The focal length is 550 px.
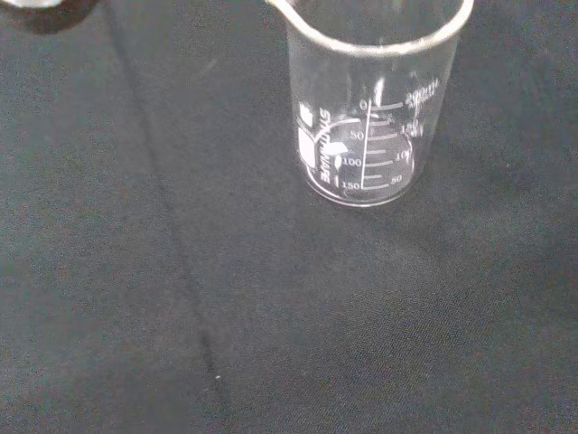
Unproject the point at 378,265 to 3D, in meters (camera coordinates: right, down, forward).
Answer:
(0.041, 0.022, 0.258)

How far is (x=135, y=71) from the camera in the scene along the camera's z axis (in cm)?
33.4

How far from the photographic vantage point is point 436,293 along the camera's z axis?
9.81 inches

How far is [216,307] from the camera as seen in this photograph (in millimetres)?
251

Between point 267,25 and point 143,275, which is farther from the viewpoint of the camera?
point 267,25

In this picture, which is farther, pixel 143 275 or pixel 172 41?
pixel 172 41

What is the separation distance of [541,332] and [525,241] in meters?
0.044

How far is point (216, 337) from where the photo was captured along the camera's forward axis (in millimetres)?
244

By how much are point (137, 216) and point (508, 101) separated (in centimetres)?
20.7

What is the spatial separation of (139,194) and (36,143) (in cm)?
7.2

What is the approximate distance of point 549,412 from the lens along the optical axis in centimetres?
22.3

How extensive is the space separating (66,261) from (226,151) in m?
0.098

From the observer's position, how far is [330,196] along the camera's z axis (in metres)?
0.273

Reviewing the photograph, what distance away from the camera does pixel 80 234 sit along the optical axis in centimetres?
27.6

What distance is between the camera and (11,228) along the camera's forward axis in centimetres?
28.0

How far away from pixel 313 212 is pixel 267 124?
64 mm

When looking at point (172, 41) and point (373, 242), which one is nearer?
point (373, 242)

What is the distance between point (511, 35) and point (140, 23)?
0.229 metres

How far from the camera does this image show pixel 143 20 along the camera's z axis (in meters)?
0.358

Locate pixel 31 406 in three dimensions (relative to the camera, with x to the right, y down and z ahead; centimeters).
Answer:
(-10.9, 7.9, 23.3)

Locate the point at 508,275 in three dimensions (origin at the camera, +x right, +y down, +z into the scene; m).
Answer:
(0.098, 0.026, 0.253)
